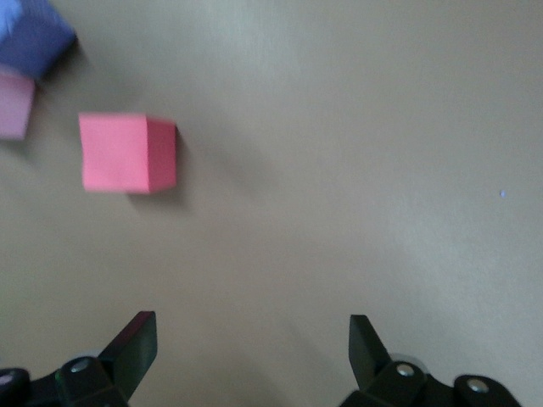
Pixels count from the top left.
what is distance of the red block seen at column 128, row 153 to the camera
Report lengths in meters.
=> The camera is 0.269 m from the red block seen at column 128, row 153.
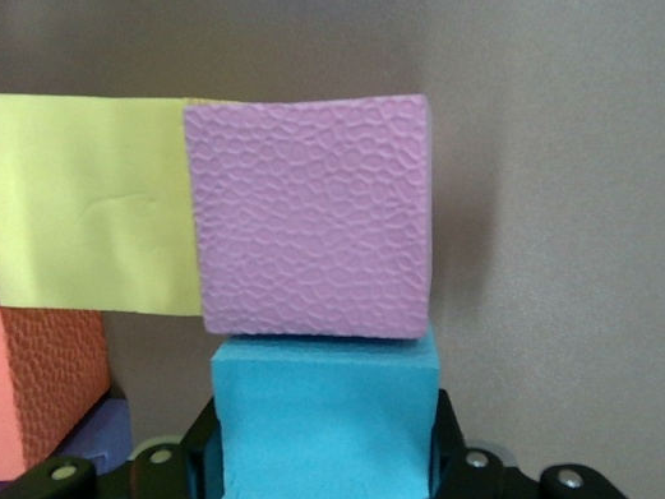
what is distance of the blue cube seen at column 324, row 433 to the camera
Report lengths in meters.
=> The camera is 0.133 m from the blue cube seen at column 324, row 433.
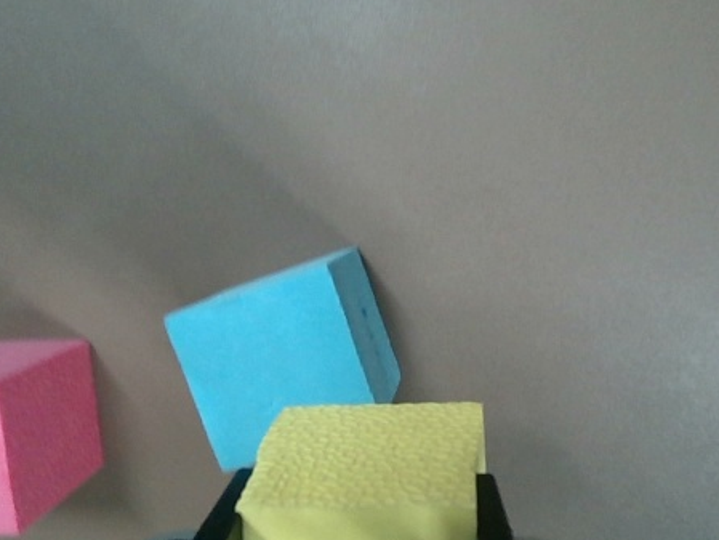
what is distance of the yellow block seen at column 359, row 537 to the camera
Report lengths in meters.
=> The camera is 0.132 m from the yellow block seen at column 359, row 537.
